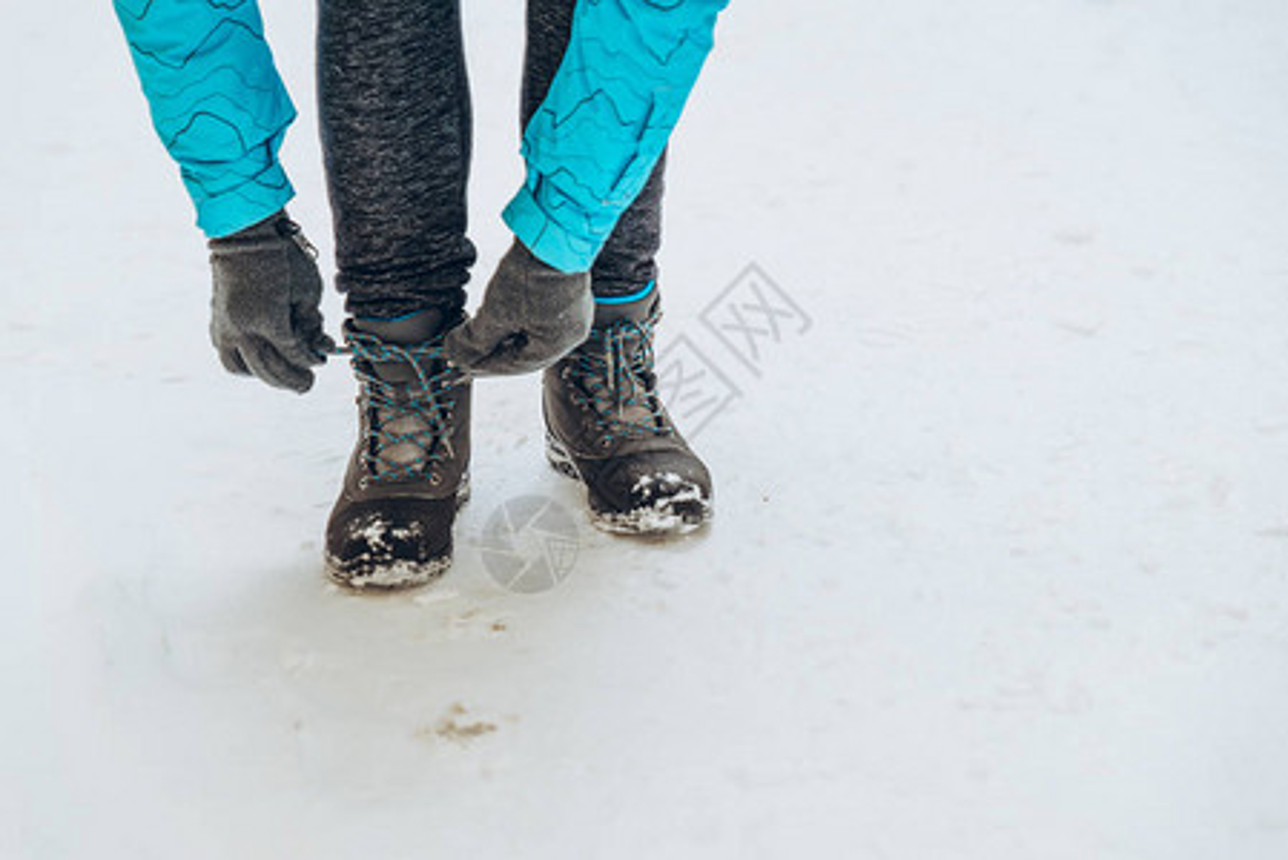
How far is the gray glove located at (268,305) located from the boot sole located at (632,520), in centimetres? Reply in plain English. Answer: The Euclidean distance from the gray glove located at (268,305) to the boot sole located at (632,520) measures 39 cm.
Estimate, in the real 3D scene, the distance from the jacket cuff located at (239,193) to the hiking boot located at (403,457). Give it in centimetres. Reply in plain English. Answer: The vector from the jacket cuff located at (239,193) to the hiking boot located at (403,457) has a length of 29 cm.
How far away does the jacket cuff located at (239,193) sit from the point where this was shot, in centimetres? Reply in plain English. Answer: Seen from the camera, the jacket cuff located at (239,193) lies at a depth of 151 cm.
